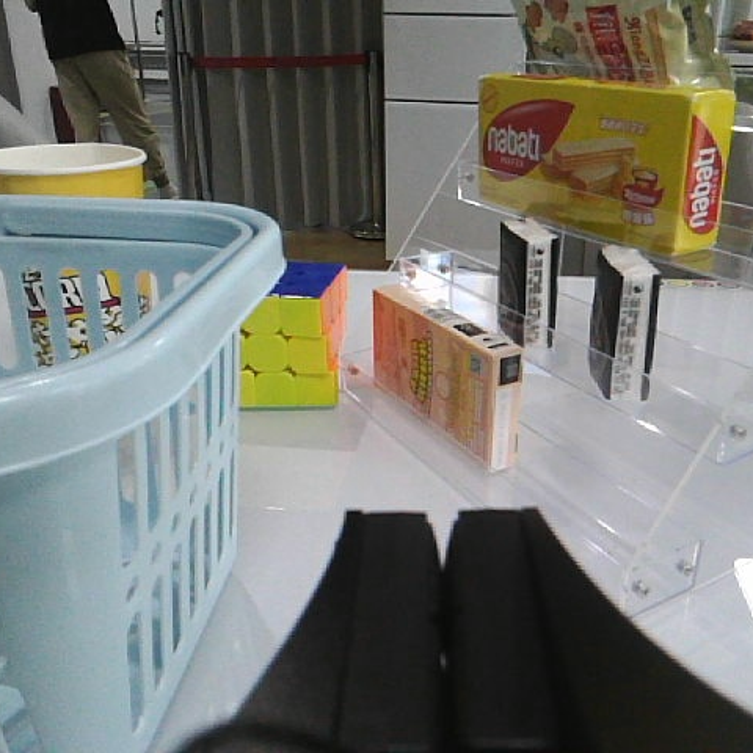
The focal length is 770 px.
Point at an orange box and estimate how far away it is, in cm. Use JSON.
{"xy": [612, 160], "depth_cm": 47.0}
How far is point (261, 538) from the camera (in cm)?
43.9
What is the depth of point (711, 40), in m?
0.47
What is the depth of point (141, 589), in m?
0.27
